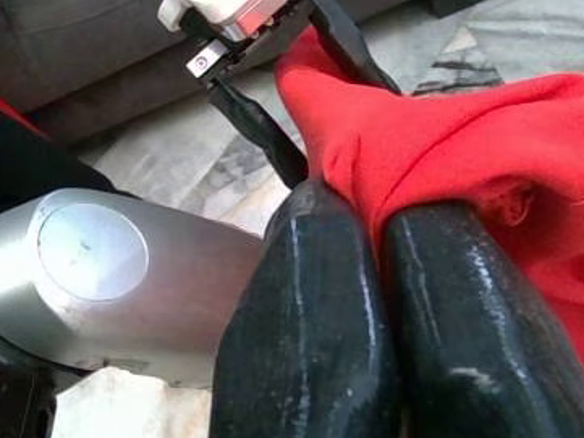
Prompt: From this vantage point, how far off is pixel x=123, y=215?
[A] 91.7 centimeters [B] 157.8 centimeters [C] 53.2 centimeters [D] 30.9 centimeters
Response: D

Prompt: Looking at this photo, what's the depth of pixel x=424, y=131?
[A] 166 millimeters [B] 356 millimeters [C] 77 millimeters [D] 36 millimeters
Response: C

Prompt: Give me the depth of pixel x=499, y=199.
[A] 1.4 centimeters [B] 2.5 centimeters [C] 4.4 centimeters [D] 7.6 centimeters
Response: D

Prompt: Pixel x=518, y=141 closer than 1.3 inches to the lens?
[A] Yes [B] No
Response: B

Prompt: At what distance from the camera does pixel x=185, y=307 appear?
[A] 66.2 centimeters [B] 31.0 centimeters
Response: B

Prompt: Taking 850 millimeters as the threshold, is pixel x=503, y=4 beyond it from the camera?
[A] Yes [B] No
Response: A

